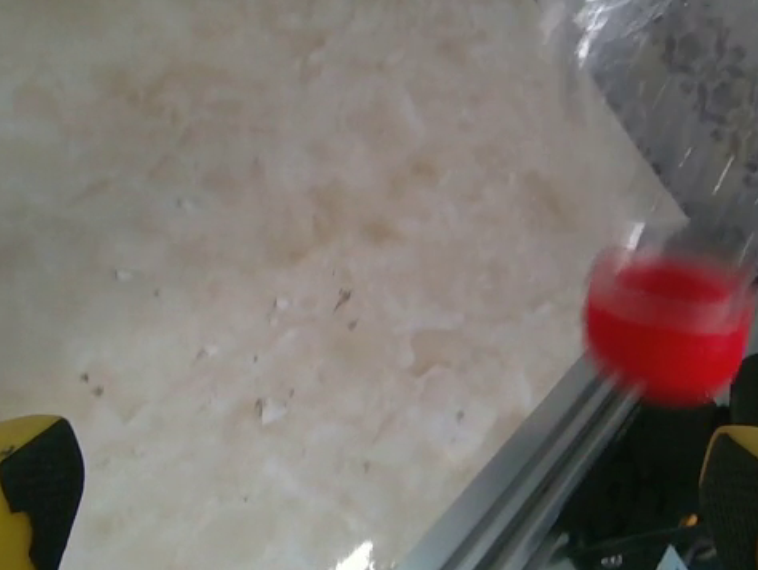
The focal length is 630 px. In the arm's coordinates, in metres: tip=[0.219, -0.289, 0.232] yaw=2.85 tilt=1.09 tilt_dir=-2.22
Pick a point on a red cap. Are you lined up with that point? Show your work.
Red cap: at (669, 321)
Where the gripper would land if lowered vertically: (89, 533)
Gap right in the picture ≈ 0.055 m
Gap up in the picture ≈ 0.027 m
Picture right, in the arm's axes = (cos(yaw), sin(yaw)) = (cos(2.85), sin(2.85)) = (-0.958, 0.287)
Picture up, in the arm's axes = (-sin(yaw), cos(yaw)) = (-0.287, -0.958)
Move = gap right × picture right + gap up × picture up = 0.055 × (-0.958, 0.287) + 0.027 × (-0.287, -0.958) = (-0.060, -0.010) m
Target = tip + move = (0.219, -0.289) + (-0.060, -0.010) = (0.159, -0.299) m
Distance to move = √((-0.060)² + (-0.010)²) = 0.061 m
Lined up (within 0.02 m)? 0.061 ≥ 0.02, so no
